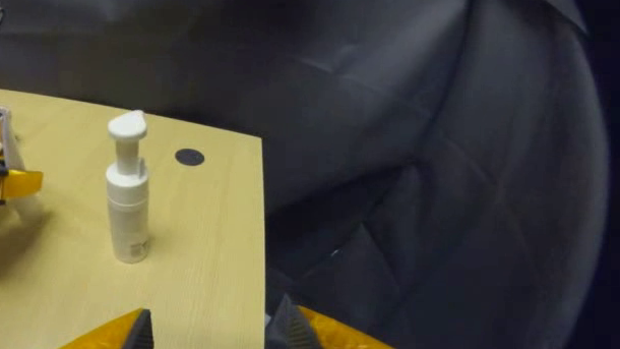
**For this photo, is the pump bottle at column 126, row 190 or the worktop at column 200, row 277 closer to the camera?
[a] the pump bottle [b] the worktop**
a

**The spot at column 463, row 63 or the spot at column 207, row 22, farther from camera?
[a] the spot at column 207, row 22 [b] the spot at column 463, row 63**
b

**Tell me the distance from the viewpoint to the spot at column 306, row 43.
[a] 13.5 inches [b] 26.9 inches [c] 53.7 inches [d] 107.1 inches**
b

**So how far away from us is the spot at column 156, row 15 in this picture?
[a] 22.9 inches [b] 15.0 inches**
a

